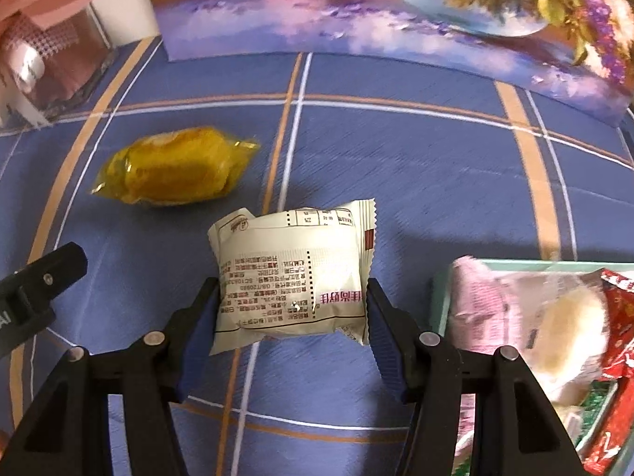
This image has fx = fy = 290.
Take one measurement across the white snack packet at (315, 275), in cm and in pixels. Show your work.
Actual span ≈ 6.1 cm
Edges: (218, 281), (370, 272)
Apparent span = √((370 - 218)² + (281 - 272)²) = 152 px
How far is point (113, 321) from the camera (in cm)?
16.1
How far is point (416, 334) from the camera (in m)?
0.07
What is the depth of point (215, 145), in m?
0.16
